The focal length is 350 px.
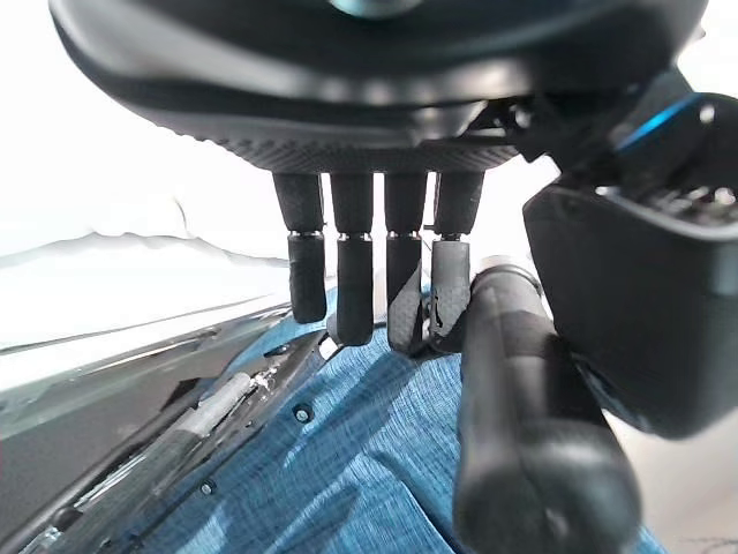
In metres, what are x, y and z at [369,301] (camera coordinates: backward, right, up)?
(-0.132, -0.006, -0.004)

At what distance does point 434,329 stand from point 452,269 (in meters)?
0.023

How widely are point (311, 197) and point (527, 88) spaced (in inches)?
3.03

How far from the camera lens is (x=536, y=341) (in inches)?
3.19

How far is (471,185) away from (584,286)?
2.43 inches

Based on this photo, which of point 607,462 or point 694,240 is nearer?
point 694,240

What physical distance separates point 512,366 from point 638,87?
0.055 meters

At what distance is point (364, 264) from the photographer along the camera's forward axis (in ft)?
0.421

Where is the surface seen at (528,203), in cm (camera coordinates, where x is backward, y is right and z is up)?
(-6.8, 2.8, 1.7)

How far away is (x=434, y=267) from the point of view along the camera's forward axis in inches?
5.04

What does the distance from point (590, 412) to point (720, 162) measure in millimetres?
44

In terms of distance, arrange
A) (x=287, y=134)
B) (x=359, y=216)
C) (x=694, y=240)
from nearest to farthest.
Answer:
(x=694, y=240) < (x=287, y=134) < (x=359, y=216)

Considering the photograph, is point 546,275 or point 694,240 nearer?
point 694,240

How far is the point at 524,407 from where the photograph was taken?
63 millimetres

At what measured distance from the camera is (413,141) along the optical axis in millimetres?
67

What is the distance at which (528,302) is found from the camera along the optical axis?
10.1 cm

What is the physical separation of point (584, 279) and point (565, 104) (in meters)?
0.031

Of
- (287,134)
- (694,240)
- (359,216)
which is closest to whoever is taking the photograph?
(694,240)

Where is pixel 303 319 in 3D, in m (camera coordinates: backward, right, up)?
(-0.132, -0.031, -0.011)

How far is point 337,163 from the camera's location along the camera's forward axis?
0.085 m

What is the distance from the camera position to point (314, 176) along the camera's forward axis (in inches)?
4.39

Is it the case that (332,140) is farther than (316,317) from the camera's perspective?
No

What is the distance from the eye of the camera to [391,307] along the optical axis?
12.9 centimetres
